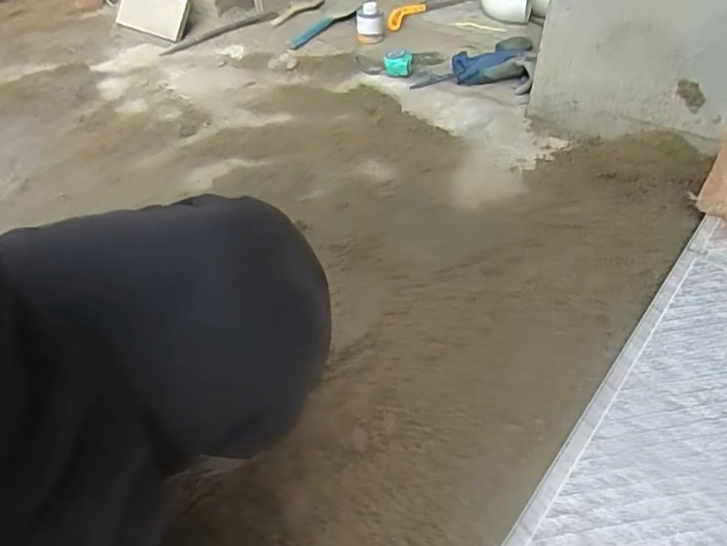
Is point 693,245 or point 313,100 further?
point 313,100

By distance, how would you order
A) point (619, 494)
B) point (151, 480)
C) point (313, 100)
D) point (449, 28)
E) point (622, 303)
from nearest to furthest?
point (151, 480), point (619, 494), point (622, 303), point (313, 100), point (449, 28)

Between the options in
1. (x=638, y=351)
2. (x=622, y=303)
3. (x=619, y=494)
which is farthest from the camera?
(x=622, y=303)

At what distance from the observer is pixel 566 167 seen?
0.948m

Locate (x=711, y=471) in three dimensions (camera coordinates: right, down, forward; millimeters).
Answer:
(299, 171, 492)

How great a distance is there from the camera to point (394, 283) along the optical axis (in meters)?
0.764

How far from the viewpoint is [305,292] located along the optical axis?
309 millimetres

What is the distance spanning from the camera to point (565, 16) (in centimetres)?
96.6

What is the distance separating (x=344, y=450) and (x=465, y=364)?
0.533 ft

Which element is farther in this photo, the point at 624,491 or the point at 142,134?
the point at 142,134

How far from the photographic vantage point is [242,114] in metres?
1.174

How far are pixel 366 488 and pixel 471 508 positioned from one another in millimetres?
91

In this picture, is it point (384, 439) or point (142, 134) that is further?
point (142, 134)

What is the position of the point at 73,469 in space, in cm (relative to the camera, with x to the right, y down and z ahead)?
(-12.4, 8.4, 22.8)

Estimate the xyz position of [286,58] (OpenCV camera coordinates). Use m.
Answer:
(-0.191, -0.527, 1.337)

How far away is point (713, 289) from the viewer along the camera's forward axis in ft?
2.144

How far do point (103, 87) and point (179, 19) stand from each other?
1.054 feet

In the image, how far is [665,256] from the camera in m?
0.717

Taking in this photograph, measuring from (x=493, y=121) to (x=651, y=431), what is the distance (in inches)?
28.03

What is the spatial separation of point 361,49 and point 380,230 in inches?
26.90

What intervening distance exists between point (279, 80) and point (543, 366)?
957mm

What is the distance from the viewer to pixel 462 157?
1.034 metres

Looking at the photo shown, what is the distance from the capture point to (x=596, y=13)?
3.049ft
